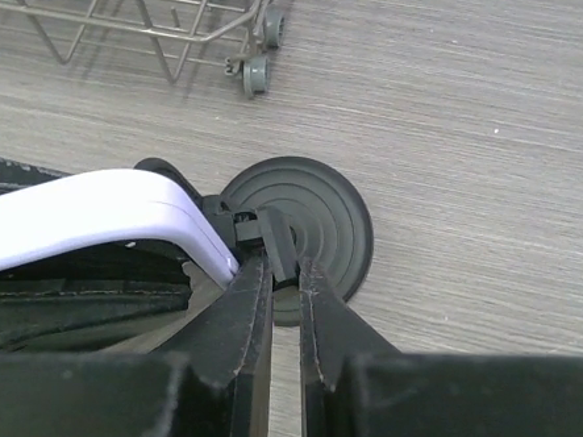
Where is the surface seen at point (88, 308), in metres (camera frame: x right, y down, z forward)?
(-0.038, 0.017, 0.097)

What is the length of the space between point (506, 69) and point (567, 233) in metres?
0.15

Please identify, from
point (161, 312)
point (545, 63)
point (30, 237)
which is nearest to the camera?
point (30, 237)

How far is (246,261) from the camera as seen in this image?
14.1cm

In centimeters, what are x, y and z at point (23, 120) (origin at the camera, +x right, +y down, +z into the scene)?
(-21.4, -7.8, 41.0)

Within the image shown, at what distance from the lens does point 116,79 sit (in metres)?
0.42

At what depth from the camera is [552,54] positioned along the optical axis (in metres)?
0.43

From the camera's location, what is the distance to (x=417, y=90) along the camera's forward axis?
0.41 m

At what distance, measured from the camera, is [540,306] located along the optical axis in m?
0.35

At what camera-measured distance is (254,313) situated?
102 mm

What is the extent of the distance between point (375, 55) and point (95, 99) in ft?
0.76

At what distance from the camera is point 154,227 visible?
8.2cm

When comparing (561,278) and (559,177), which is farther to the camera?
(559,177)

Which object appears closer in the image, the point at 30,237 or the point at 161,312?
the point at 30,237

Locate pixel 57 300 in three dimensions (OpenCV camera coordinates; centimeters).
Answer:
(-4.2, 1.5, 9.2)

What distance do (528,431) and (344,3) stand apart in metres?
0.47

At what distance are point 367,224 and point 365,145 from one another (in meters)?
0.07

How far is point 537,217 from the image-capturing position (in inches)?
14.58

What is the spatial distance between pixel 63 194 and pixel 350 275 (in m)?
0.27

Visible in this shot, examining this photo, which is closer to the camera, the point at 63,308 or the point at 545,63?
the point at 63,308

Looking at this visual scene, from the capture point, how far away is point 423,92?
1.356ft

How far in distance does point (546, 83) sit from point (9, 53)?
1.476ft

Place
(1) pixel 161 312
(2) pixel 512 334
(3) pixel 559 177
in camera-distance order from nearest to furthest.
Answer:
(1) pixel 161 312
(2) pixel 512 334
(3) pixel 559 177
